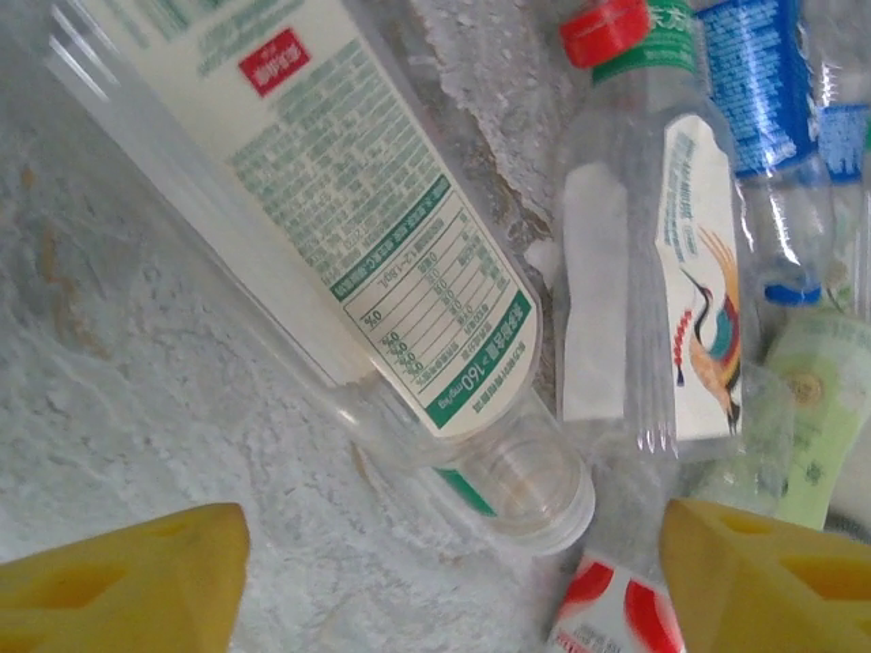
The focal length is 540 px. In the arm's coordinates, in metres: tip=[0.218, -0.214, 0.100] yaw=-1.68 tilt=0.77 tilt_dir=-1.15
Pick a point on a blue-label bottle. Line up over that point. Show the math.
Blue-label bottle: pixel (762, 95)
Where the gripper would land: (264, 426)
Offset right in the picture ≈ 0.205 m
Offset up in the picture ≈ 0.125 m
Picture right, in the arm's axes = (cos(yaw), sin(yaw)) = (cos(-1.68), sin(-1.68)) = (-0.109, -0.994)
Picture up, in the arm's axes = (-sin(yaw), cos(yaw)) = (0.994, -0.109)
Move = offset right × picture right + offset up × picture up = 0.205 × (-0.109, -0.994) + 0.125 × (0.994, -0.109) = (0.102, -0.217) m
Goal = tip + move = (0.218, -0.214) + (0.102, -0.217) = (0.320, -0.431) m
Distance to move = √(0.102² + (-0.217)²) = 0.240 m
Lined up before moving (within 0.02 m)? 0.240 ≥ 0.02, so no
